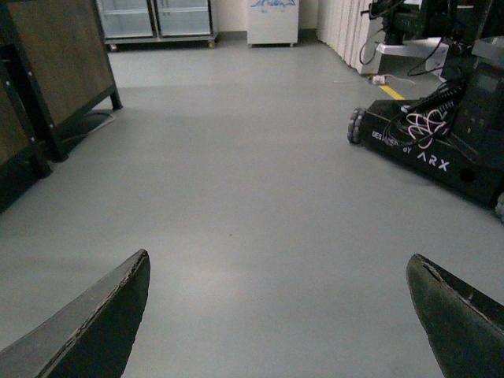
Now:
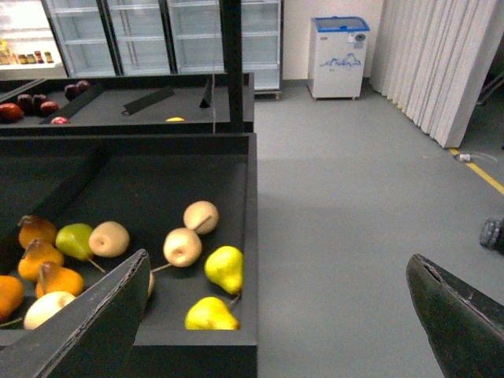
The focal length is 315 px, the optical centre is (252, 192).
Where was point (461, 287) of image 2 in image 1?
on the gripper
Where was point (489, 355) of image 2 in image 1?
on the gripper
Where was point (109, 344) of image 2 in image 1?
on the gripper
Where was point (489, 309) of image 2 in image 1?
on the gripper
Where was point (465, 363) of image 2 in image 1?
on the gripper
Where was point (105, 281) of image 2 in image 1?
on the gripper
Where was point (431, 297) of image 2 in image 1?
on the gripper
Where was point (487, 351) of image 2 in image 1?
on the gripper
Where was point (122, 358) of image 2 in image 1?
on the gripper
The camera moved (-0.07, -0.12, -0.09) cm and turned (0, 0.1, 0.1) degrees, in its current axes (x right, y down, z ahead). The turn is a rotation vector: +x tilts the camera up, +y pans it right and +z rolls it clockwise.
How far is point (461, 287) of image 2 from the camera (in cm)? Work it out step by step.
In image 1: it moves with the camera, so can't triangulate
Estimated depth ≈ 8.1 cm
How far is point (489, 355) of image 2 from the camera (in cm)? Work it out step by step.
In image 1: it moves with the camera, so can't triangulate
Estimated depth ≈ 7.0 cm
